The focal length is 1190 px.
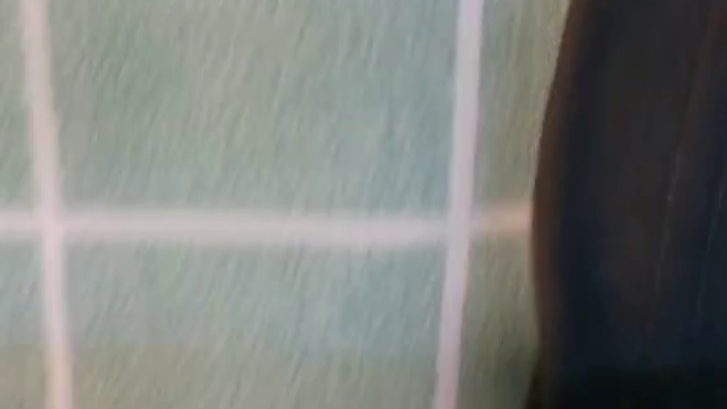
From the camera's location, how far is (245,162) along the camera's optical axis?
0.14 m

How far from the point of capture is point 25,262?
5.52 inches

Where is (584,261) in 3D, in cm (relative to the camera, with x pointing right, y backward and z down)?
(2.5, -14.4, 0.7)

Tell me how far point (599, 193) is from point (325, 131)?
3.2 centimetres

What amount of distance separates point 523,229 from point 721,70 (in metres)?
0.03

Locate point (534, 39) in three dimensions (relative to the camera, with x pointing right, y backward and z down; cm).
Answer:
(1.8, -13.5, -1.8)

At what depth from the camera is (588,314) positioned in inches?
5.75

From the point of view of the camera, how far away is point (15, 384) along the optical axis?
146 millimetres

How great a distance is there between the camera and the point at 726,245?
14.5cm

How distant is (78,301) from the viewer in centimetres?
14.3

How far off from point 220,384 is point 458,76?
0.05m

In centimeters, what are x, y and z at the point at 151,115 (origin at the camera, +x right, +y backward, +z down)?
(-2.4, -13.5, -1.0)

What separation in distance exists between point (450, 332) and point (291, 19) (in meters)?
0.04

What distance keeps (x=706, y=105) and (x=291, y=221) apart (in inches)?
1.86

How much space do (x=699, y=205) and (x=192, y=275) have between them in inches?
2.30

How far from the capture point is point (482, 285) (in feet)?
0.48

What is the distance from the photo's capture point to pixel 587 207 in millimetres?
142

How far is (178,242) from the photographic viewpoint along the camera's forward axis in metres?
0.14
